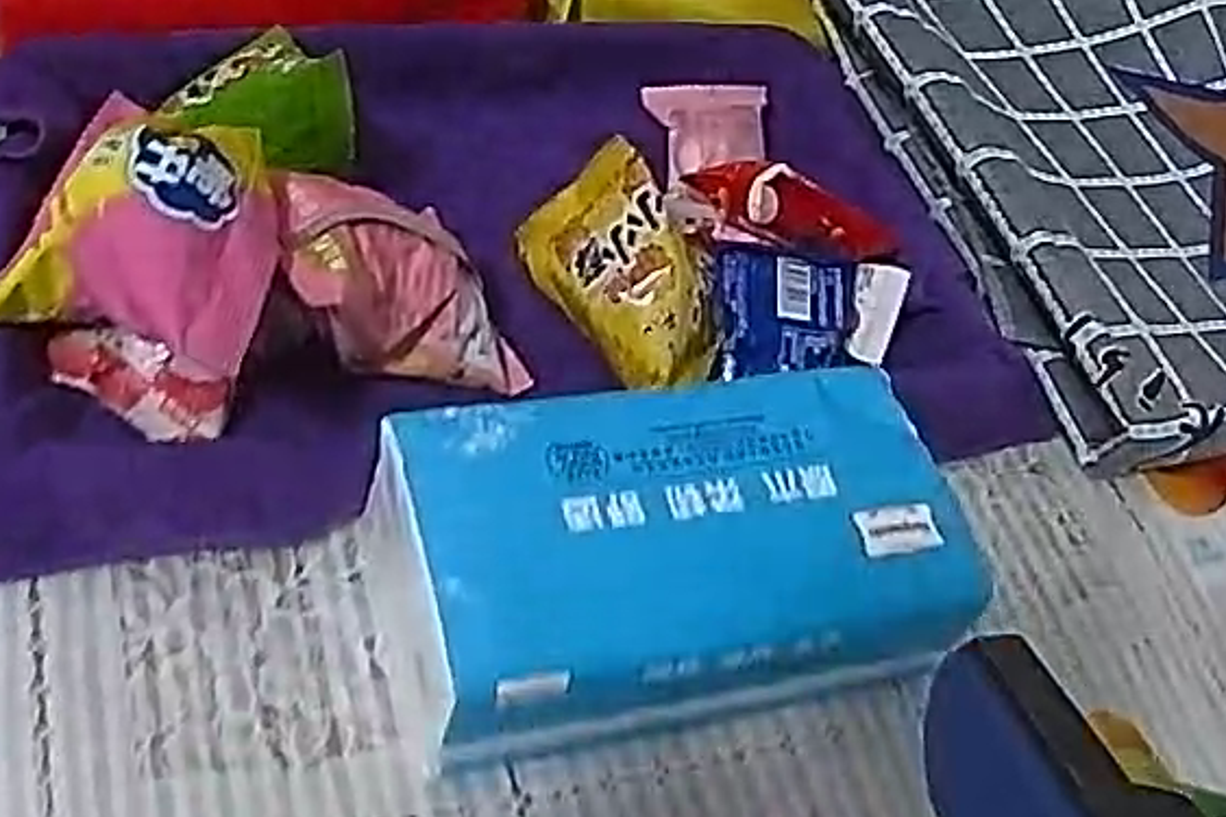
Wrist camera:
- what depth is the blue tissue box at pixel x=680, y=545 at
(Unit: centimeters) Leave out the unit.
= 33.4
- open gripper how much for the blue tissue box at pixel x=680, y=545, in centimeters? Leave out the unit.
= 8.9
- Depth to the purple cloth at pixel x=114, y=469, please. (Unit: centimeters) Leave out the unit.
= 36.3
